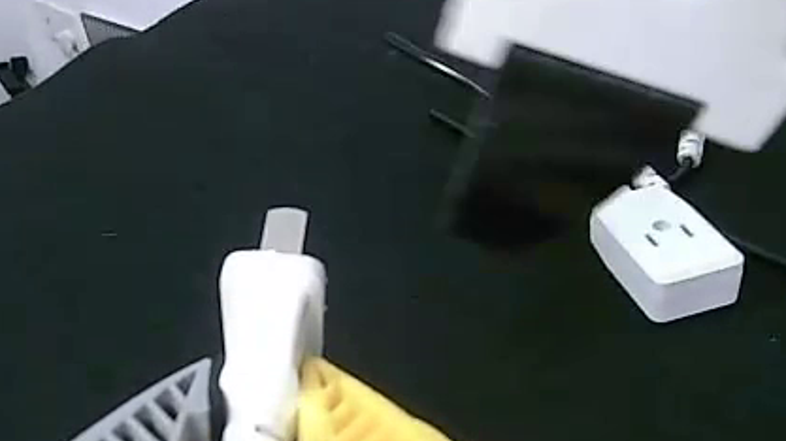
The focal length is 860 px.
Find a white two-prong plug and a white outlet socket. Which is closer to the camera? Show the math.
White two-prong plug: at (264, 338), depth ≈ 11.6 cm
White outlet socket: at (666, 257), depth ≈ 28.1 cm
Comparison: 11.6 < 28.1
Closer to the camera: white two-prong plug
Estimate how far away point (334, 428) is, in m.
0.11
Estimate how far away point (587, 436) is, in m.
0.26
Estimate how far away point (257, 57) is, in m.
0.49
